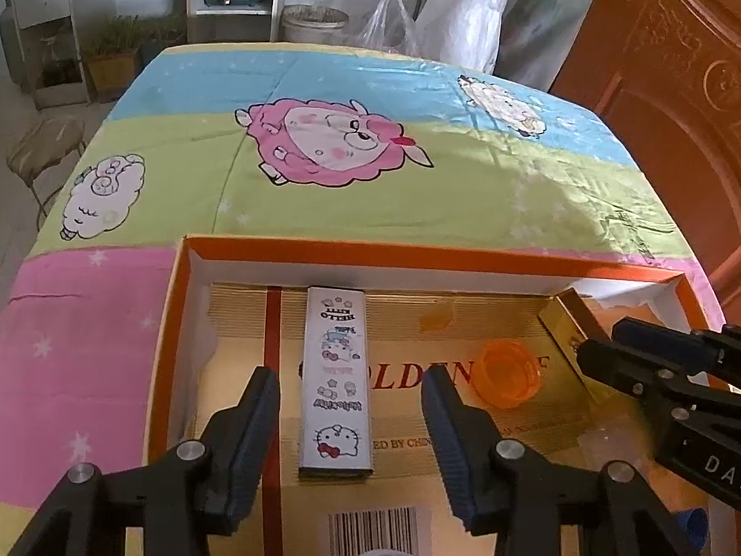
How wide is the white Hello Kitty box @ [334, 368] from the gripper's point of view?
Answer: 23 mm
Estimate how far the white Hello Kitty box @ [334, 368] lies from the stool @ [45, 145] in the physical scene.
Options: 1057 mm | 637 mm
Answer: 1057 mm
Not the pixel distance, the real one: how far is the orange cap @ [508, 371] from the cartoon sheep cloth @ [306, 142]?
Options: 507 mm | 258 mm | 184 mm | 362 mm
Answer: 184 mm
